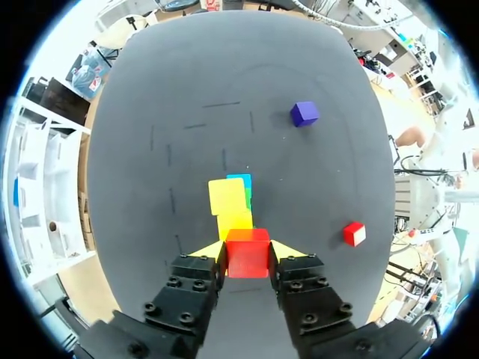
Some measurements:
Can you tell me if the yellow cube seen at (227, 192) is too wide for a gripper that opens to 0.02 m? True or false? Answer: true
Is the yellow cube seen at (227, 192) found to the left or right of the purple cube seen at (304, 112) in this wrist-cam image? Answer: left
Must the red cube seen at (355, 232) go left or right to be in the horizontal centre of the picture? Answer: left
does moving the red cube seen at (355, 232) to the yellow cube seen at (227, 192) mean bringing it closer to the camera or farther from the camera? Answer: closer
